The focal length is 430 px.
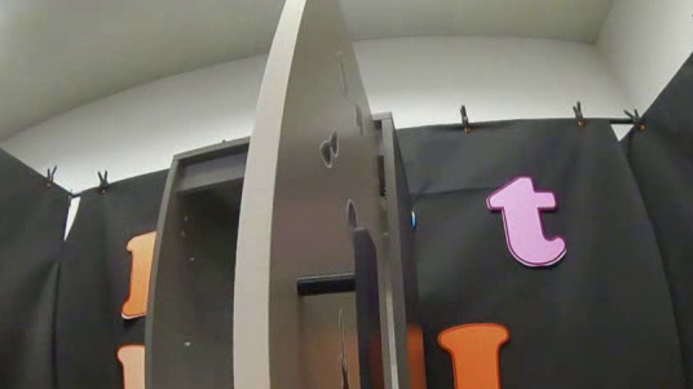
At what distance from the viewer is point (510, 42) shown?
1479mm

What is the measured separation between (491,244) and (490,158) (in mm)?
216

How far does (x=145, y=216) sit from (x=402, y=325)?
0.813m

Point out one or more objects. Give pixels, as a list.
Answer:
- door [299, 322]

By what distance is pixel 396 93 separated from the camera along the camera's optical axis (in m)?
1.426

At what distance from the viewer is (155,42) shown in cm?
163.3

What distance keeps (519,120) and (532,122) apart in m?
0.029

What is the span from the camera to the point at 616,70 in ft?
4.138

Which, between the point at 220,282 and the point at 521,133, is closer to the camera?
the point at 220,282

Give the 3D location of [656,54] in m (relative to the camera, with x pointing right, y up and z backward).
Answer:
(0.944, 0.590, -1.002)

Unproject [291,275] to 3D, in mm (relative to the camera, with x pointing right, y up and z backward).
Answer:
(-18, -29, -130)

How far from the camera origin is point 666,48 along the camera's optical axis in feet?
3.083

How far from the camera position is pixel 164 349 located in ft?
1.339

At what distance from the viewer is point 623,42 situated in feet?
3.896

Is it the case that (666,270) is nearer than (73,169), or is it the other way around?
(666,270)

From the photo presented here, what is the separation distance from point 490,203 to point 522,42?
1110 millimetres

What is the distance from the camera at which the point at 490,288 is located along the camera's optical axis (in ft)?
2.179

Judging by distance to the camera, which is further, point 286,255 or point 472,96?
point 472,96
